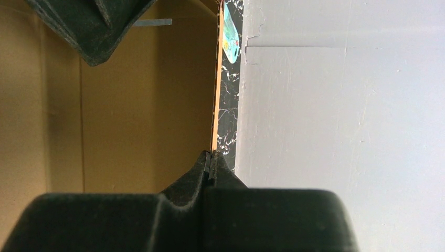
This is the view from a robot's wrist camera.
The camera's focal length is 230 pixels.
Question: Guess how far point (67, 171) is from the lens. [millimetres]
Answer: The depth is 192 mm.

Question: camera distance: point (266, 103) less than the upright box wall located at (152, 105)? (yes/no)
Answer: No.

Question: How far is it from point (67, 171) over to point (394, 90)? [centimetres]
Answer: Just about 58.7 cm.

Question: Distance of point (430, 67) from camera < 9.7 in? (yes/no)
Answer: No.

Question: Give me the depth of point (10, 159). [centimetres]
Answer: Looks like 15.6 cm.

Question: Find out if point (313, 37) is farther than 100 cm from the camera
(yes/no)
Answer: No.

